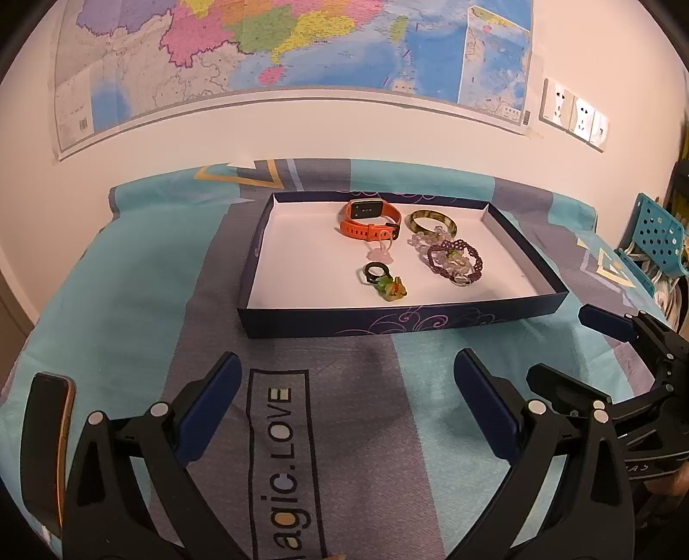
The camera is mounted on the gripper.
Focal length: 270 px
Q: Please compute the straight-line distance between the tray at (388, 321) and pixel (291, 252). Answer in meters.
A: 0.125
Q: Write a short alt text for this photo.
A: Robot grippers in front of a box of bracelets and a watch on a striped cloth.
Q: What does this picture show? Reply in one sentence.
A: A shallow box with a white inside holds an orange-banded watch, bracelets and other small trinkets on a striped teal and grey cloth, with a colourful map on the wall behind and black gripper jaws in the foreground.
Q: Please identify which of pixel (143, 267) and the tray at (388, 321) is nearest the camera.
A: tray at (388, 321)
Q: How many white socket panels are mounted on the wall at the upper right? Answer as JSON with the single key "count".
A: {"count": 3}
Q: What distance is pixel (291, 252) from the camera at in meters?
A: 0.257
